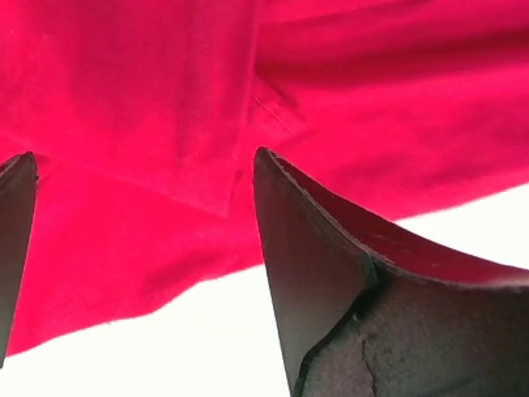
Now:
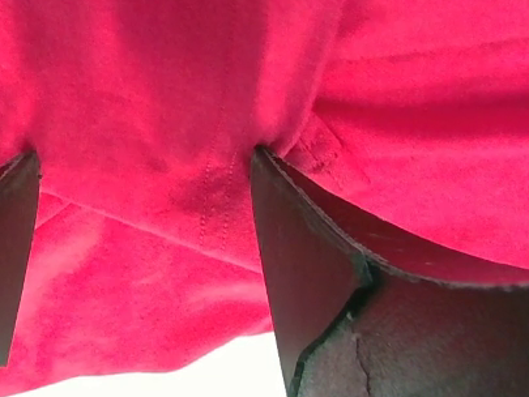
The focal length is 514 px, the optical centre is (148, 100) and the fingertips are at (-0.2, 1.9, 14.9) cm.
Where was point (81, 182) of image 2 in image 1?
[73, 140]
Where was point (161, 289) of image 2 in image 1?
[138, 237]
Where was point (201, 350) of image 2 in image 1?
[175, 290]
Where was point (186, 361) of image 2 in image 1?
[162, 300]
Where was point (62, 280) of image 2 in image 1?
[51, 237]
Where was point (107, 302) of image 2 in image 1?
[91, 254]
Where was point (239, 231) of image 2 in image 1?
[205, 178]
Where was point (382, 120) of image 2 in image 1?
[308, 75]
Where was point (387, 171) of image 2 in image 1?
[317, 117]
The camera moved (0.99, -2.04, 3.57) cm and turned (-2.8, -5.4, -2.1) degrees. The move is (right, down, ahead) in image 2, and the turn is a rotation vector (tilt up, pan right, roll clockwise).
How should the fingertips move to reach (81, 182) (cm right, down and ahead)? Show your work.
Match in image 1: (73, 140)
Lens distortion: small
Corrected for the turn = (73, 140) rotated by (2.8, 5.4, 2.1) degrees = (121, 113)
Parallax in y = 113 - 182 = -69 px
Pixels from centre = 113 - 100 = 13 px
Depth = (focal length * move down - pixels from centre * move ahead) / parallax = (514 * (-2.04) - 13 * 3.57) / (-69) = (-1048.56 - 46.41) / (-69) = -1094.97 / (-69) = 15.9 cm
Right of the camera = (x - centre x) * depth / focal length = (81 - 148) * 15.9 / 514 = -2.1 cm
Down from the camera = (y - centre y) * depth / focal length = (182 - 100) * 15.9 / 514 = 2.5 cm
From the fingertips = (right, down, depth) - fingertips = (-2.1, 2.5, 15.9) - (-0.2, 1.9, 14.9) = (-1.9, 0.6, 1.0) cm
Between the fingers? maybe
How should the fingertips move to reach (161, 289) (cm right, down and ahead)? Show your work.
Match in image 1: (138, 237)
Lens distortion: small
Corrected for the turn = (138, 237) rotated by (2.8, 5.4, 2.1) degrees = (182, 211)
Parallax in y = 211 - 289 = -78 px
Pixels from centre = 211 - 100 = 111 px
Depth = (focal length * move down - pixels from centre * move ahead) / parallax = (514 * (-2.04) - 111 * 3.57) / (-78) = (-1048.56 - 396.27) / (-78) = -1444.83 / (-78) = 18.5 cm
Right of the camera = (x - centre x) * depth / focal length = (161 - 148) * 18.5 / 514 = 0.5 cm
Down from the camera = (y - centre y) * depth / focal length = (289 - 100) * 18.5 / 514 = 6.8 cm
From the fingertips = (right, down, depth) - fingertips = (0.5, 6.8, 18.5) - (-0.2, 1.9, 14.9) = (0.7, 4.9, 3.6) cm
Between the fingers? no
